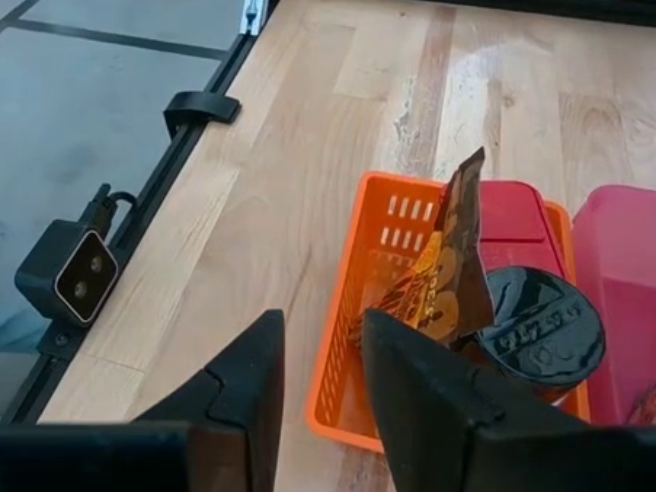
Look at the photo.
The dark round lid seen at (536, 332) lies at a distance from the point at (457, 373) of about 9.9 cm.
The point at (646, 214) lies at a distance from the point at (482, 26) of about 29.0 cm.
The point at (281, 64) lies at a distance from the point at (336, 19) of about 9.5 cm.
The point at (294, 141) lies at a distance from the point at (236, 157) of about 4.9 cm.
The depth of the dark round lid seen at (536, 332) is 16.1 cm.
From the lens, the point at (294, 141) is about 37.3 cm away.
